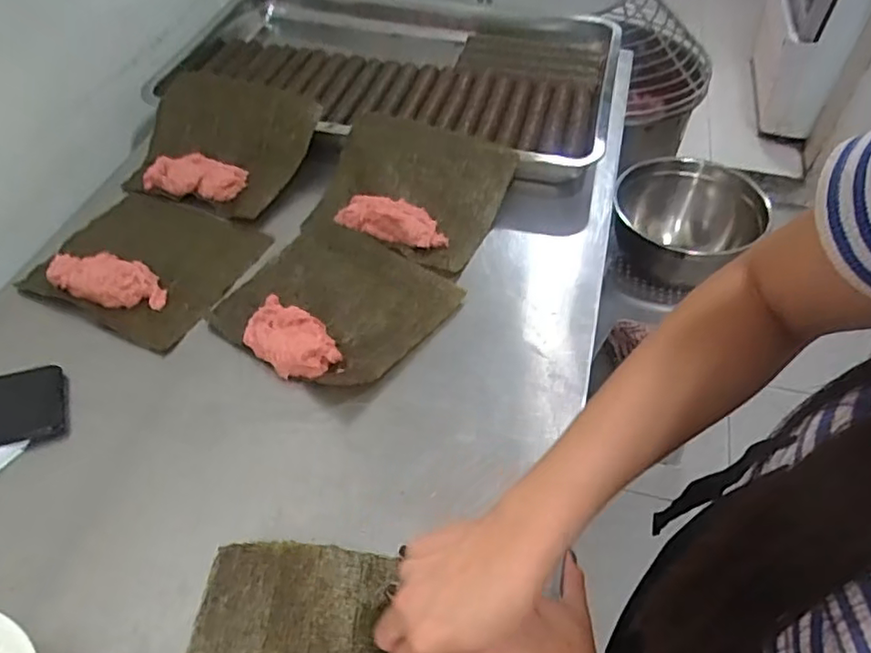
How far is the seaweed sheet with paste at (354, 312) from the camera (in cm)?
61.6
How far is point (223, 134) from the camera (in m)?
0.715
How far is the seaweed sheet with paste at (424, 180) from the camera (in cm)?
70.7
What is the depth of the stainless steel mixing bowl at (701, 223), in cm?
116.6
